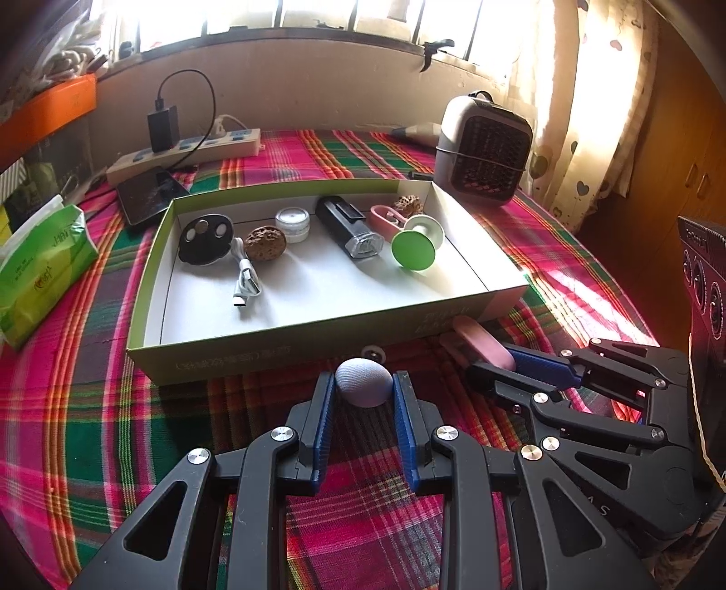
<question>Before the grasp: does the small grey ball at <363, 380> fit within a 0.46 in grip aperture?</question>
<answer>no</answer>
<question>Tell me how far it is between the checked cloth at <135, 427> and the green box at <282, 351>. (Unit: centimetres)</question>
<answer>Just about 9.7 cm.</answer>
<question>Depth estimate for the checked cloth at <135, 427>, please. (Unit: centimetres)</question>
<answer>Around 10.3 cm.</answer>
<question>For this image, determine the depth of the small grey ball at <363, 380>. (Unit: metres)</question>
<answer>The camera is 0.111 m from the small grey ball at <363, 380>.</answer>
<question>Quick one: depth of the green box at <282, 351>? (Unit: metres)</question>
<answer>It's roughly 0.131 m from the lens.</answer>
